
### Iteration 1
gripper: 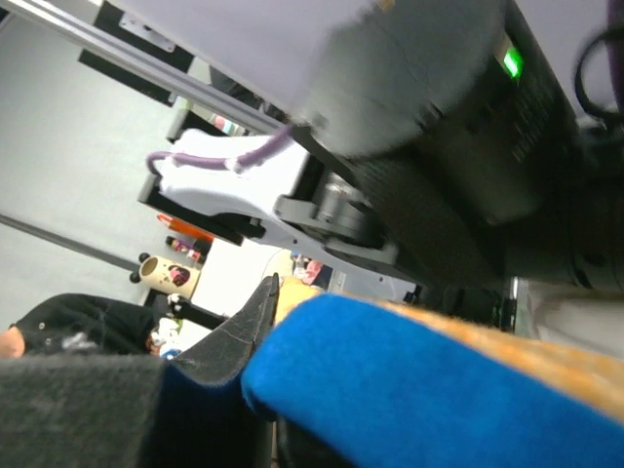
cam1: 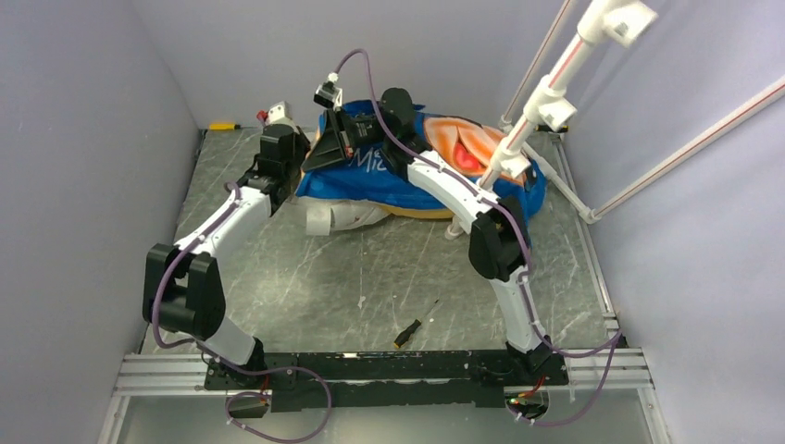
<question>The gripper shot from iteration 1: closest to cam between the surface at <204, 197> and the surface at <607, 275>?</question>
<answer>The surface at <607, 275>.</answer>
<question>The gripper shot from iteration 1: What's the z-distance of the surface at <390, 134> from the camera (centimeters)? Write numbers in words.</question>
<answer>Ten centimetres.</answer>

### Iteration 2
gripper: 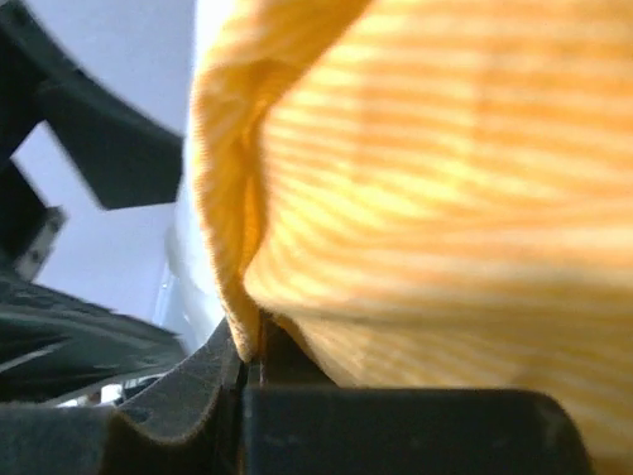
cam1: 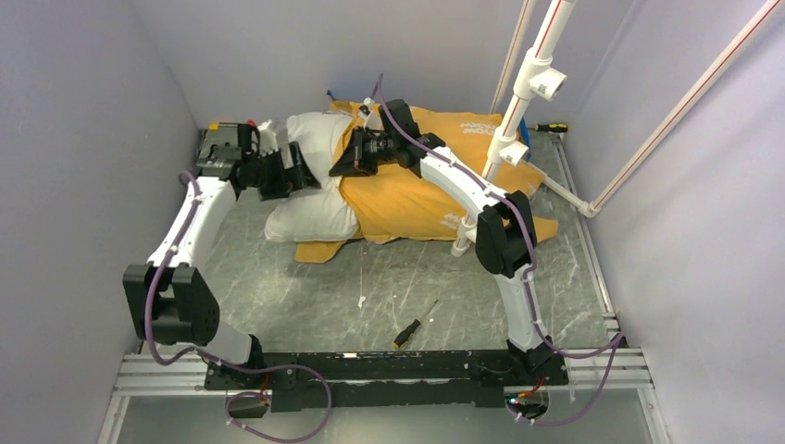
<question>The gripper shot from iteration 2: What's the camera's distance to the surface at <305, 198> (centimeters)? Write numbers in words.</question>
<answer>Nine centimetres.</answer>
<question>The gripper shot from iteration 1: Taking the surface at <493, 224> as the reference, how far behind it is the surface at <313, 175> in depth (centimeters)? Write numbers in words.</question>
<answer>Nine centimetres.</answer>
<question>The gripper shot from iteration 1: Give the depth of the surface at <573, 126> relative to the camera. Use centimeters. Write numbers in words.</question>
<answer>Fourteen centimetres.</answer>
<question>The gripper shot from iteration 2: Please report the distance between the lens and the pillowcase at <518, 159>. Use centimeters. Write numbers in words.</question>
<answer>Seven centimetres.</answer>
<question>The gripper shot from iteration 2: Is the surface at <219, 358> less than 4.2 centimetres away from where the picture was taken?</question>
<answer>No.</answer>
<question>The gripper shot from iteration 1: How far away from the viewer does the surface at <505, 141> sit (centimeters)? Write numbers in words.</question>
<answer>Eleven centimetres.</answer>
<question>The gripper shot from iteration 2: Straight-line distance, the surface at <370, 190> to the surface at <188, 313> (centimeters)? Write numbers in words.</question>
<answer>Sixty-nine centimetres.</answer>
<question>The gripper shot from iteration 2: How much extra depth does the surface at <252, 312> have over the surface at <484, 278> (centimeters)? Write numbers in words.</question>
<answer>Three centimetres.</answer>
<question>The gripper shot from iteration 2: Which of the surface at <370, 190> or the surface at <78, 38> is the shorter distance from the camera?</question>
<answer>The surface at <370, 190>.</answer>
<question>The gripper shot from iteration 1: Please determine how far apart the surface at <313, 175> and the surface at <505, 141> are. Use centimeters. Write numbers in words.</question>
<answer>Thirteen centimetres.</answer>
